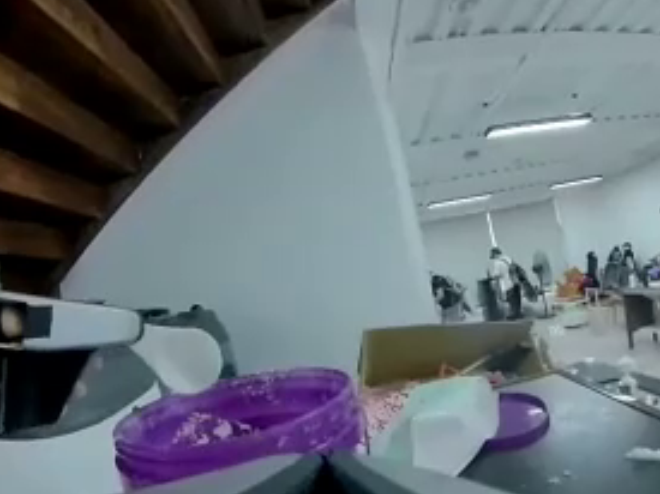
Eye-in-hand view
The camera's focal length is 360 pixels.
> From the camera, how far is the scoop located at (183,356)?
I'd say 24.7cm.
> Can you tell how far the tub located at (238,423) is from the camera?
I'd estimate 28.9cm.
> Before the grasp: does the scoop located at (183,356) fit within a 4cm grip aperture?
Nope
